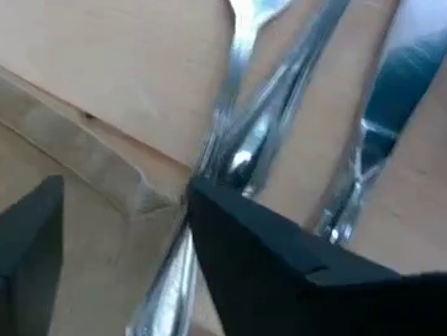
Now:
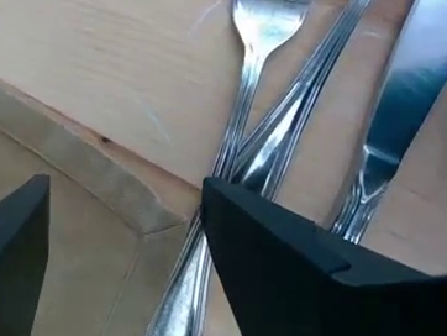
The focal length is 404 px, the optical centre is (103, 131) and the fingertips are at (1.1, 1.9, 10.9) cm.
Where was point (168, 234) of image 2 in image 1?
[156, 216]
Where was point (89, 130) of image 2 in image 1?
[71, 106]
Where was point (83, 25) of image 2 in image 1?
out of view
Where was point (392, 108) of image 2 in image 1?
[390, 83]
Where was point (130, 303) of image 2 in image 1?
[117, 286]
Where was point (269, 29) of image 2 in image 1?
out of view
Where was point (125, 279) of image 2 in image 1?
[112, 262]
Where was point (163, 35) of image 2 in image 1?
[152, 6]
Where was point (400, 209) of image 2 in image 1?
[399, 188]
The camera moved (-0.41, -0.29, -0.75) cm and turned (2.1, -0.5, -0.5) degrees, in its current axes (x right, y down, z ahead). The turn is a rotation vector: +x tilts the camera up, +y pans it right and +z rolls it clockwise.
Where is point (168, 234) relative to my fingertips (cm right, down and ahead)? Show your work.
In image 1: (156, 216)
Lens distortion: small
Without the rotation = (156, 216) rotated by (-2.1, 0.5, 0.5) degrees = (159, 232)
Shift in x = 159 − 168 = -9 px, too small to triangulate
Depth ≈ 15.1 cm
Right of the camera = (x − centre x) × depth / focal length = (168 − 103) × 15.1 / 404 = 2.4 cm
Down from the camera = (y − centre y) × depth / focal length = (234 − 131) × 15.1 / 404 = 3.8 cm
From the fingertips = (right, down, depth) − fingertips = (2.4, 3.8, 15.1) − (1.1, 1.9, 10.9) = (1.3, 1.9, 4.2) cm
Between the fingers? no
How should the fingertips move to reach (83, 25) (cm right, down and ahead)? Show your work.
In image 1: out of view, so can't triangulate
Depth ≈ 16.3 cm
Right of the camera = (x − centre x) × depth / focal length = (83 − 103) × 16.3 / 404 = -0.8 cm
Down from the camera = (y − centre y) × depth / focal length = (25 − 131) × 16.3 / 404 = -4.3 cm
From the fingertips = (right, down, depth) − fingertips = (-0.8, -4.3, 16.3) − (1.1, 1.9, 10.9) = (-1.9, -6.2, 5.4) cm
Between the fingers? no
